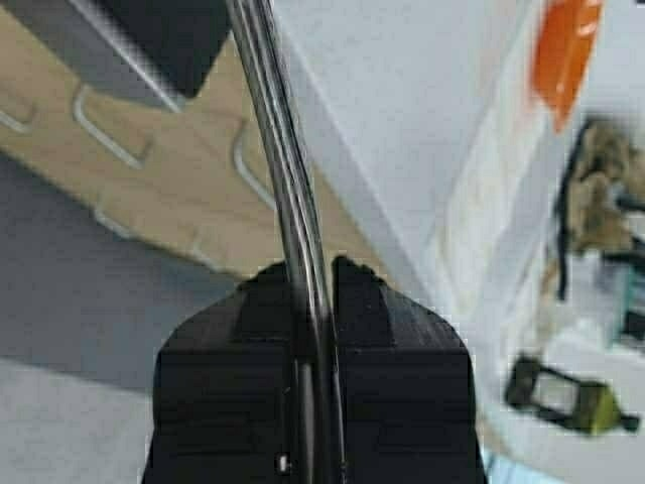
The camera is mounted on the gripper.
lens-to-oil at [574, 399] distance (cm):
141.4
point [539, 311] z distance from camera (cm):
147.0
distant one of point [411, 38], point [456, 273]:
point [456, 273]
